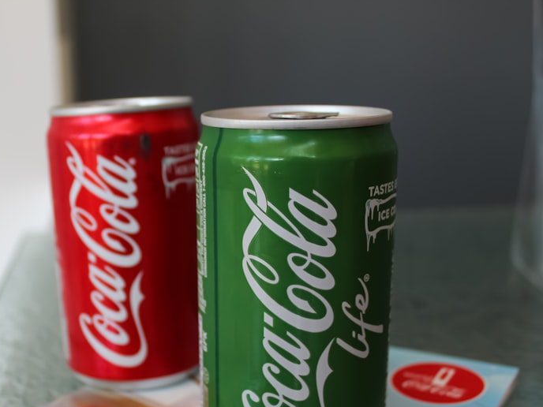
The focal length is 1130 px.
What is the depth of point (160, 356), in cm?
40.5
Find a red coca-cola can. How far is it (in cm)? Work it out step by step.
Location: (125, 238)
Opposite edges: (121, 98), (132, 387)
Size in the image = sqrt((132 - 121)**2 + (387 - 98)**2) = 289 px
Real size ~ 10.1 cm
Distance = focal length * real size / size in the image = 1130 * 10.1 / 289 = 39.5 cm
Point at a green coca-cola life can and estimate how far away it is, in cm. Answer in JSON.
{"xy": [293, 285], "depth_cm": 32.1}
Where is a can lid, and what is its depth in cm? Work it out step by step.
Location: (297, 117)
Opposite edges: (200, 118), (391, 115)
Size in the image = sqrt((391 - 200)**2 + (118 - 115)**2) = 191 px
Real size ~ 5.5 cm
Distance = focal length * real size / size in the image = 1130 * 5.5 / 191 = 32.5 cm
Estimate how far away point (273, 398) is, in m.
0.33
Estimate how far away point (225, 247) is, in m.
0.33
